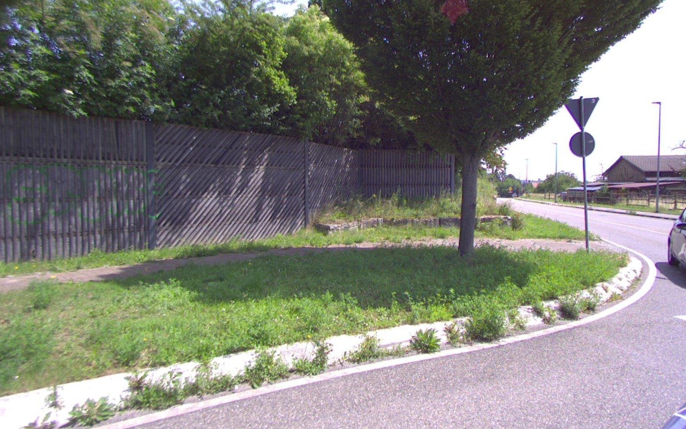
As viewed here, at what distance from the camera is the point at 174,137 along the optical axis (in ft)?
33.9

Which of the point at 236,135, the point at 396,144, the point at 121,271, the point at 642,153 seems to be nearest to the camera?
the point at 121,271

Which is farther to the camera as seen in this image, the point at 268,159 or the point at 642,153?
the point at 642,153

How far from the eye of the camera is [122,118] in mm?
9491

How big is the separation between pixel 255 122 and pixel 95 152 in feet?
13.5

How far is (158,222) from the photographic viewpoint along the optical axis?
10183 millimetres

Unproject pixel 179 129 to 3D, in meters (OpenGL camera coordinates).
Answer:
(-4.03, 2.02, -10.47)

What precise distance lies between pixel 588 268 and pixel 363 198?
1046 centimetres

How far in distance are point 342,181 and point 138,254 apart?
833 cm

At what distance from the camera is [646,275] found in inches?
325

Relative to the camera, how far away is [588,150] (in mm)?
9942

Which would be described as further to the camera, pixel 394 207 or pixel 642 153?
pixel 642 153

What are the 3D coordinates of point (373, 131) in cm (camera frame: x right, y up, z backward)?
(124, 321, -1700)

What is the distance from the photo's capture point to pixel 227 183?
37.9 ft

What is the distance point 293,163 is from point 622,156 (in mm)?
66457

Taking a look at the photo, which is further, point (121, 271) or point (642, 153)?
point (642, 153)

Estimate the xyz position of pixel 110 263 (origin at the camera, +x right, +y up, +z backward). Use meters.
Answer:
(-4.56, -0.91, -8.40)

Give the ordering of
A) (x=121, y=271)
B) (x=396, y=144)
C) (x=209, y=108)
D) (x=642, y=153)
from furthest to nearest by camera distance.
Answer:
(x=642, y=153) → (x=396, y=144) → (x=209, y=108) → (x=121, y=271)

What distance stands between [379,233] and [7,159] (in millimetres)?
9837

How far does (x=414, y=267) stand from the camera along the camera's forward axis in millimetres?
7322

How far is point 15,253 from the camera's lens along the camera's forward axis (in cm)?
823

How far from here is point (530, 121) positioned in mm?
8176

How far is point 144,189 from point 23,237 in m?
2.43
